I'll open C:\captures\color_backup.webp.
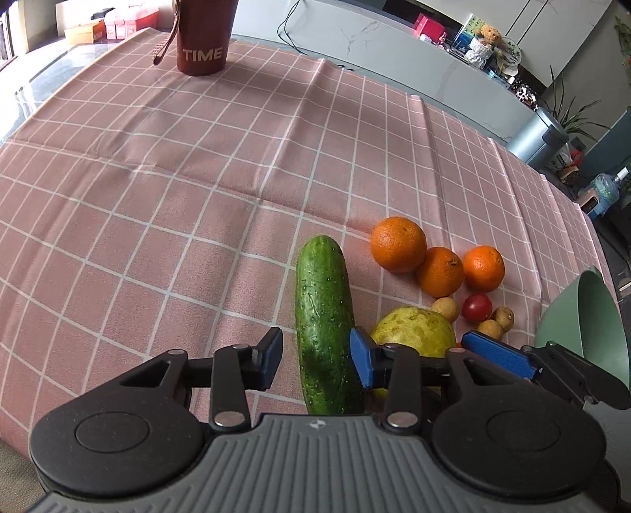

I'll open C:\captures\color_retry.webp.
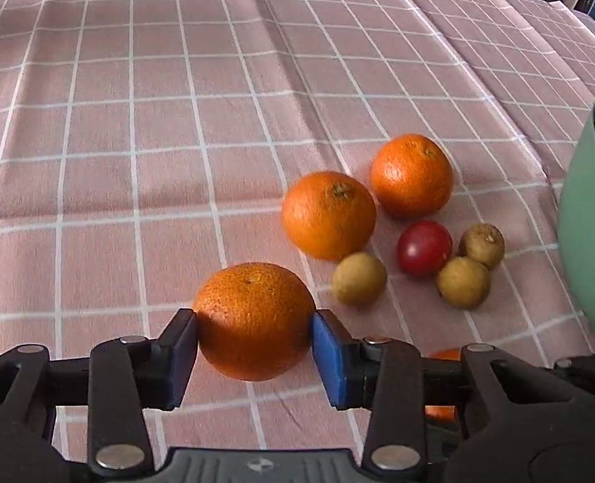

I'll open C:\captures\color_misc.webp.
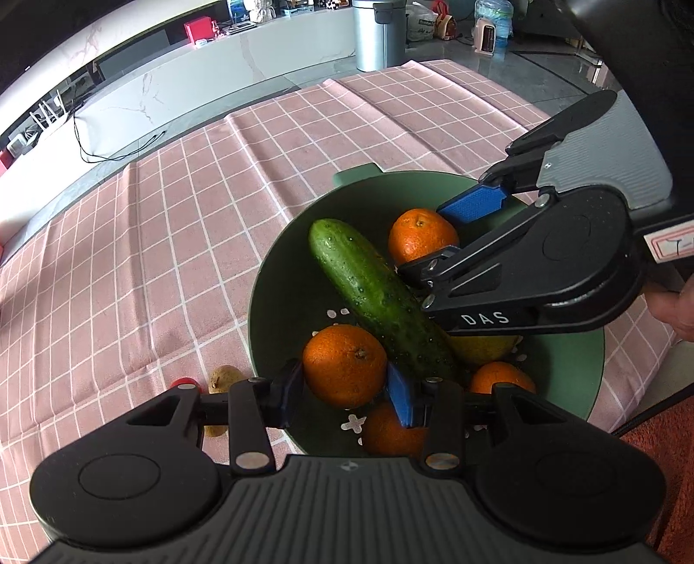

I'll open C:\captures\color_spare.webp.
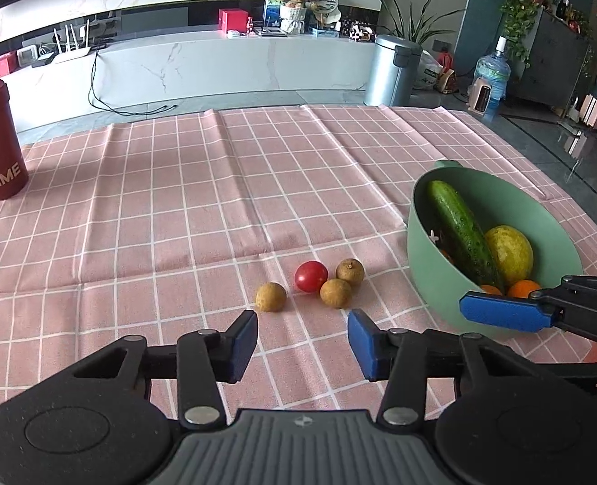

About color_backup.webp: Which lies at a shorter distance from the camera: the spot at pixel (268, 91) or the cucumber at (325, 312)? cucumber at (325, 312)
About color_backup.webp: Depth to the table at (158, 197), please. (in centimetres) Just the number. 21.0
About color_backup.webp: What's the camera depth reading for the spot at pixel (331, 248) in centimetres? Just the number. 19.8
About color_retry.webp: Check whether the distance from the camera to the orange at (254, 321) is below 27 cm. Yes.
